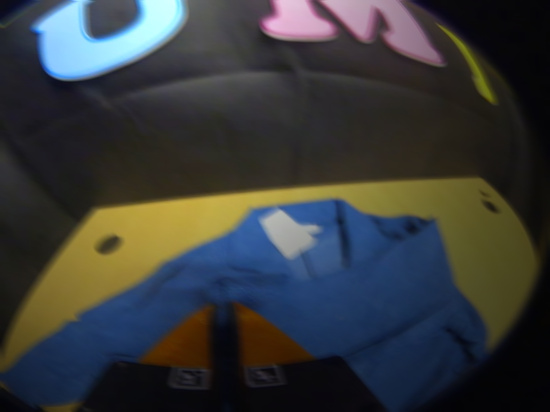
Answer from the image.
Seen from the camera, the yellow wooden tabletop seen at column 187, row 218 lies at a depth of 381 mm.
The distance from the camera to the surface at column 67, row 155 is 301 mm.
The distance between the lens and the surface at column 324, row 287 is 231 mm.
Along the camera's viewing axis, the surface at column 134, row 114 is 288 mm out.
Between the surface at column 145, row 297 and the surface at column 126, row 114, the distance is 338 mm.
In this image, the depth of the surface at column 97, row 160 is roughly 332 mm.
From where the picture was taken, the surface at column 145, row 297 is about 214 mm away.
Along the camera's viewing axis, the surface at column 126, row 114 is 284 mm out.
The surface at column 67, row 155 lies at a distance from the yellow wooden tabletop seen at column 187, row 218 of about 326 mm.
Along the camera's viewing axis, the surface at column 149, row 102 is 280 mm out.
